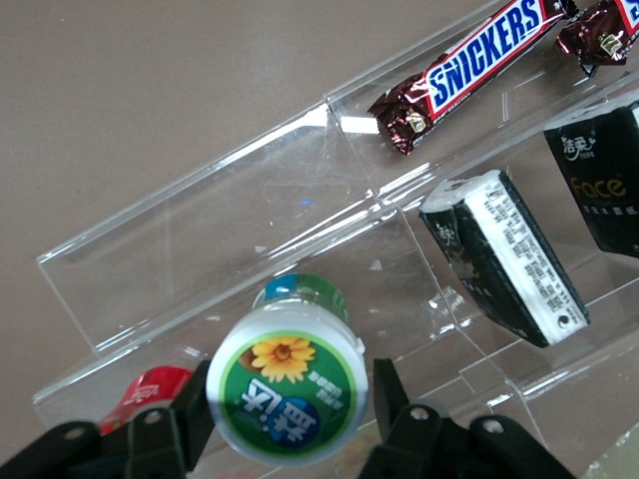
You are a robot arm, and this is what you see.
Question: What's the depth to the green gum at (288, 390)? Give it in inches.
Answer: 5

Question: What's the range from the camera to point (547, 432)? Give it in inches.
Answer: 12

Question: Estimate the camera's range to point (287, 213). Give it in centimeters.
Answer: 29

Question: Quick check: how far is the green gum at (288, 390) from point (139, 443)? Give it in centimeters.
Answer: 5

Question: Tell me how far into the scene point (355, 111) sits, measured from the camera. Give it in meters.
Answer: 0.29

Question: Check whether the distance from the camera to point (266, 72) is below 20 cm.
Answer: no

